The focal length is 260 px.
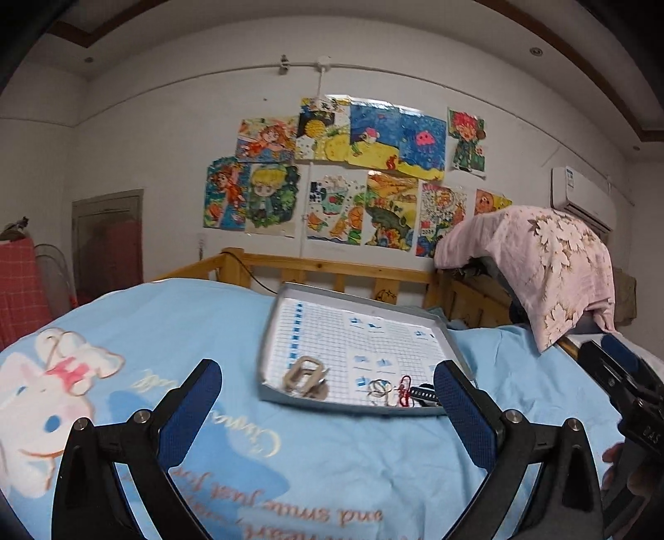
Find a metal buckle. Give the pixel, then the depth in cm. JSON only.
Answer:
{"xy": [305, 376], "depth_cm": 32.7}

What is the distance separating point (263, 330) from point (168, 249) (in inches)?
46.29

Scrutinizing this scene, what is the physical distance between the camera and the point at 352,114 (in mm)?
1008

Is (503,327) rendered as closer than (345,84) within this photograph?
Yes

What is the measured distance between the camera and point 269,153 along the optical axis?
1073mm

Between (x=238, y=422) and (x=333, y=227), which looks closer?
(x=238, y=422)

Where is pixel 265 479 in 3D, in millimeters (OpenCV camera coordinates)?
(-62, 188, 197)

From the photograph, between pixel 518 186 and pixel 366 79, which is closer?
pixel 366 79

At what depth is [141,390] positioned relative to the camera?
0.705 ft

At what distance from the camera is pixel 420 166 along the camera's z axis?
3.490 feet

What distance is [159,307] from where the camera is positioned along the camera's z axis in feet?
1.209

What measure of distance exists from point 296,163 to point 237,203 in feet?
1.131

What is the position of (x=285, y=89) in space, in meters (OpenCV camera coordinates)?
(-0.216, -0.998, 0.976)

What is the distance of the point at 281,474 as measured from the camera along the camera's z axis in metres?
0.208

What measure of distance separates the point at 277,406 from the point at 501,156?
1505mm

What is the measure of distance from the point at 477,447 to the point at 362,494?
0.205 meters

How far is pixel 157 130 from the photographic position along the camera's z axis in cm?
102.1

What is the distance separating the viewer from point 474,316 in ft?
2.882
